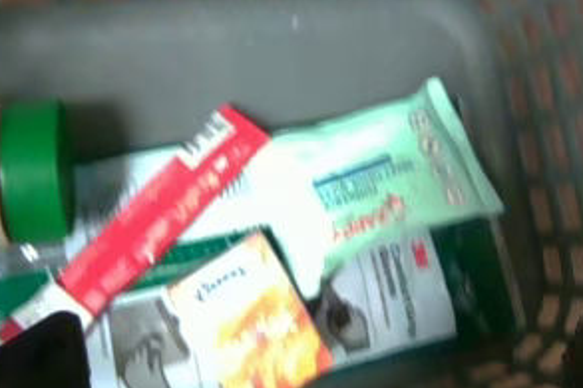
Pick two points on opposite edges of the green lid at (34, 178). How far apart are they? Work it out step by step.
True size ≈ 6.0 cm
Edges: (30, 104), (38, 241)
Apparent size = √((38 - 30)² + (241 - 104)²) = 137 px
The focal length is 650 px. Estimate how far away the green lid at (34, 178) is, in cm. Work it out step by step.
Depth = focal length × true size / apparent size = 650 × 6.0 / 137 = 28.5 cm
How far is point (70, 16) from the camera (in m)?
0.346
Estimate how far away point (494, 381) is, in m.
0.338
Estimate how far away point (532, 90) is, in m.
0.381
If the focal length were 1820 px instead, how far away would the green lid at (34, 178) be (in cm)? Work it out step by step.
Depth = focal length × true size / apparent size = 1820 × 6.0 / 137 = 79.7 cm
